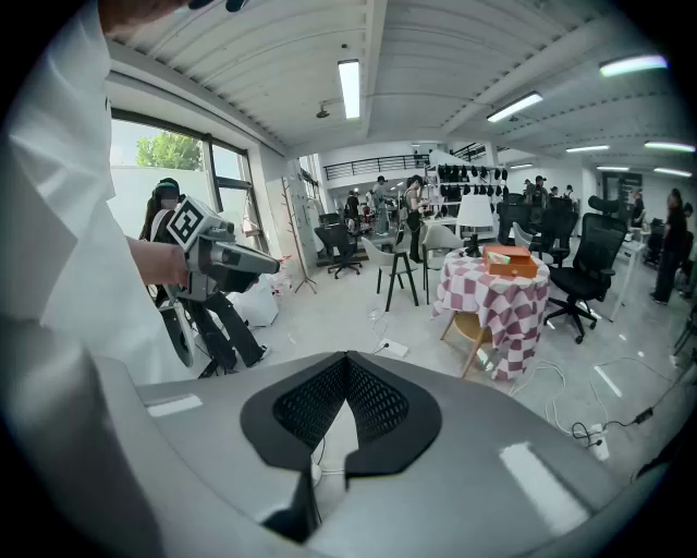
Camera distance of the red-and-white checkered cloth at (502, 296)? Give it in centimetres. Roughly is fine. Depth: 57 cm.
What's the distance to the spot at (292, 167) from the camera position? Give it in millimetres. 3833 mm, roughly.
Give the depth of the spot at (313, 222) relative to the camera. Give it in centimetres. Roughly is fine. Around 376 cm.
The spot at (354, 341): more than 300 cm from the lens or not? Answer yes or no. No.
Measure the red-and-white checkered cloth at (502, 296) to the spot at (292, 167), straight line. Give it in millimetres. That's roughly 4931 mm.
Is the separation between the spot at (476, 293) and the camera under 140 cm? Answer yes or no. Yes.
